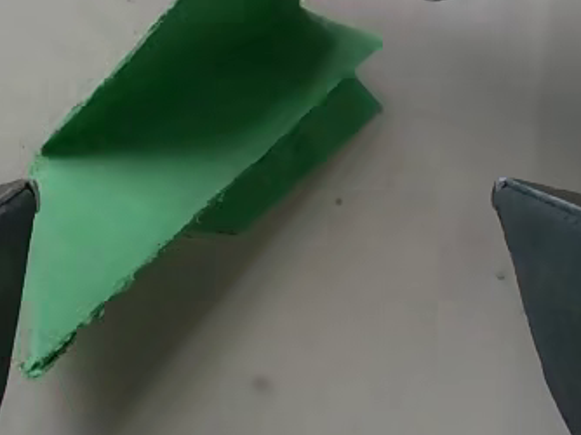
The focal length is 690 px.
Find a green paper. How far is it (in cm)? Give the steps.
Pixel: (237, 93)
Opposite edges: (121, 65), (256, 217)
Size in pixels = sqrt((256 - 121)^2 + (217 - 65)^2) = 203 px
Actual size: about 5.4 cm
Depth = focal length * actual size / size in pixels = 690 * 5.4 / 203 = 18.4 cm
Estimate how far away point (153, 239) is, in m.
0.153
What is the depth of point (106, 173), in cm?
16.2
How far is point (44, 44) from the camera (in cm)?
19.2
